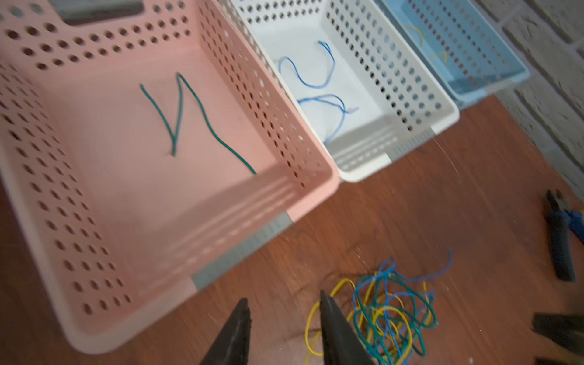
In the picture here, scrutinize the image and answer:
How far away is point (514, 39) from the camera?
0.423 m

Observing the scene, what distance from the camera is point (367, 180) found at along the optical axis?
294mm

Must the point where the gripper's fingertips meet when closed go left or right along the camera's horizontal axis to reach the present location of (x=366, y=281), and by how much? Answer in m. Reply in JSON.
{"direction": "right", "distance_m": 0.094}

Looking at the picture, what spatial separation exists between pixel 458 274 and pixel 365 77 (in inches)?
12.18

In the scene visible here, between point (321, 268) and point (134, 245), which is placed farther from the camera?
point (321, 268)

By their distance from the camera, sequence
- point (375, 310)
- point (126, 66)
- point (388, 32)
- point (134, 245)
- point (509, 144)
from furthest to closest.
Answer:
point (509, 144)
point (388, 32)
point (126, 66)
point (375, 310)
point (134, 245)

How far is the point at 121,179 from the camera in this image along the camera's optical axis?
0.218 metres

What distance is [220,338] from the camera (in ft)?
0.234

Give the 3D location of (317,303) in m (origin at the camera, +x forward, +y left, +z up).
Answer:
(0.228, -0.033, -0.121)

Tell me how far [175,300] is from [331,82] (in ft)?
1.103

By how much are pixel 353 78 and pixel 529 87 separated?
1.328 ft

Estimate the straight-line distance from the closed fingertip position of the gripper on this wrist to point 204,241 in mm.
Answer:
152

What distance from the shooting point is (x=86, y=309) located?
132 millimetres

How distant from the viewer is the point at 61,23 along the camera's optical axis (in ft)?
0.675

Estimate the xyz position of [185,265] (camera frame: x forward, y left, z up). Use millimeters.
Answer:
(207, 104, -74)

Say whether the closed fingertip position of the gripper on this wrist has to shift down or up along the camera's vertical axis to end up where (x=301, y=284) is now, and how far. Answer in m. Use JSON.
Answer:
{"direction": "down", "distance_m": 0.051}

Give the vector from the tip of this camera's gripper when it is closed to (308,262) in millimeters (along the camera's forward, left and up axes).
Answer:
(144, -24, -32)

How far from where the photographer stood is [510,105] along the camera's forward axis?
0.465 m

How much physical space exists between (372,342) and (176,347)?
202mm

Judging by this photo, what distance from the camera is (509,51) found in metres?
0.345

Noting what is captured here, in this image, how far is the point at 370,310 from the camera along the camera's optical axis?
23.7 cm

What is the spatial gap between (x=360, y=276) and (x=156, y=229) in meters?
0.236

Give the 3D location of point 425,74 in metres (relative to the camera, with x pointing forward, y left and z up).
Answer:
(0.273, -0.184, 0.141)

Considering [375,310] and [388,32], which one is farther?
[388,32]

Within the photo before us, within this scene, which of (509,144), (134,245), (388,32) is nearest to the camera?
(134,245)

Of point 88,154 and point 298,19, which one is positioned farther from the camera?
point 298,19

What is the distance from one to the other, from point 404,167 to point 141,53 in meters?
0.398
